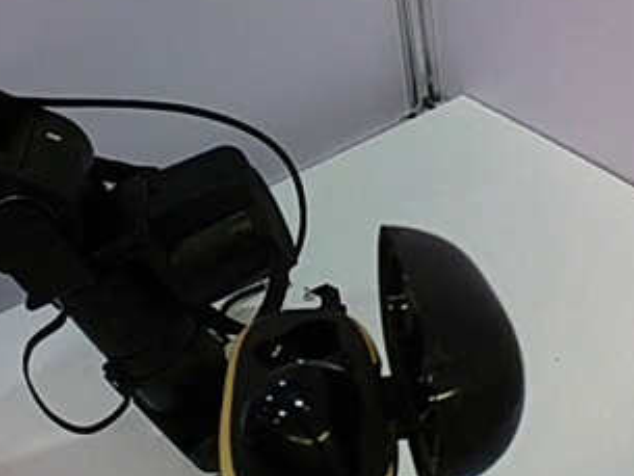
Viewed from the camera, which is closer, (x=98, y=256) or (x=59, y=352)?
(x=98, y=256)

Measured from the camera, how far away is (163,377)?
0.372 metres

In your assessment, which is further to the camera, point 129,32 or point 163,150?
point 163,150

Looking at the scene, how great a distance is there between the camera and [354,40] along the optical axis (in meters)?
0.788

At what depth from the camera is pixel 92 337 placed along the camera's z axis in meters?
0.357

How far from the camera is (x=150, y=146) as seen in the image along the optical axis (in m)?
0.725

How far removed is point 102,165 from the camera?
13.93 inches

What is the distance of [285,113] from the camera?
0.789m

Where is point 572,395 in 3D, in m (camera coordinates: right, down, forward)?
(0.181, 0.115, 0.477)

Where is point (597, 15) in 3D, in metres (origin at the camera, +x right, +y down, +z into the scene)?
(0.253, -0.193, 0.579)

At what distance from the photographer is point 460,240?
2.060 ft

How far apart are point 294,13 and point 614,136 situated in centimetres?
35.6

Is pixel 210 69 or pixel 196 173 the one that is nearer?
pixel 196 173

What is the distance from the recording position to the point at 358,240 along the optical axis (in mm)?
651

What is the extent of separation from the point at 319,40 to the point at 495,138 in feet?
0.728

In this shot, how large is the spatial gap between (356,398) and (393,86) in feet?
2.604

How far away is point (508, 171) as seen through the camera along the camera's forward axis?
0.692 metres

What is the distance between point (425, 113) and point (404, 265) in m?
0.775

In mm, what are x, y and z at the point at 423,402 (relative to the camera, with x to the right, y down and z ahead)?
(13, 21, 88)

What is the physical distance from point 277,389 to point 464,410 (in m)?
0.024

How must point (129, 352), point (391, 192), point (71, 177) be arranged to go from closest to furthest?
point (71, 177), point (129, 352), point (391, 192)

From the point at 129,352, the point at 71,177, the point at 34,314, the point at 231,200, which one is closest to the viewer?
the point at 71,177

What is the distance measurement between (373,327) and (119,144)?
0.330 m
